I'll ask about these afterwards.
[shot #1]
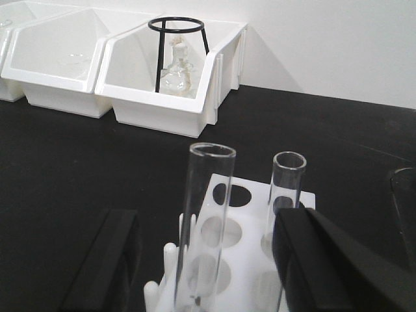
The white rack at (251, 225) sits 193 mm from the camera.
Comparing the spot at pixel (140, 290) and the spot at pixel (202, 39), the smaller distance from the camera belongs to the spot at pixel (140, 290).
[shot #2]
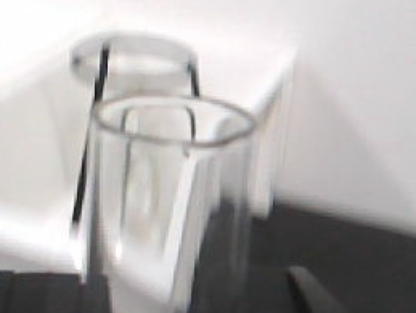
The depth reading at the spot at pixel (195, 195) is 104 mm.
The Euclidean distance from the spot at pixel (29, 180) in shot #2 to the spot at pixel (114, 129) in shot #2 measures 428 mm.
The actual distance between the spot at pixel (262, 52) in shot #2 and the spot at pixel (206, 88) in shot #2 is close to 50 mm.
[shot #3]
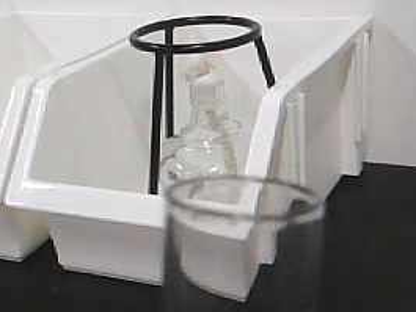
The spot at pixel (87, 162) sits 495 mm from the camera.
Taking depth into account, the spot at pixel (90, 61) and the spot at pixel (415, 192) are 237 mm apart.
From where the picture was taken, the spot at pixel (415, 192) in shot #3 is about 536 mm away.
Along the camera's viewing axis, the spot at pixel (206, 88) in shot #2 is 598 mm out.
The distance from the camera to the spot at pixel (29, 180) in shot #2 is 527 mm.
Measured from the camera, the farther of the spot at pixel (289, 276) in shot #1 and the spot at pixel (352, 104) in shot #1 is the spot at pixel (352, 104) in shot #1.
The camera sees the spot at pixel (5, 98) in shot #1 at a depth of 517 mm.
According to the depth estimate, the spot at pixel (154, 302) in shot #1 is 177 mm from the camera.
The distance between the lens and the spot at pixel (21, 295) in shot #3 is 450 mm.
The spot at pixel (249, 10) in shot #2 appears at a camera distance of 586 mm.
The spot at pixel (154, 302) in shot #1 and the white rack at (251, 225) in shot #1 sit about 69 mm from each other.
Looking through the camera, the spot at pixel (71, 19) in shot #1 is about 570 mm away.
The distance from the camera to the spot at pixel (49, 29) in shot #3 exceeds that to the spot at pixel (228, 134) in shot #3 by 168 mm.
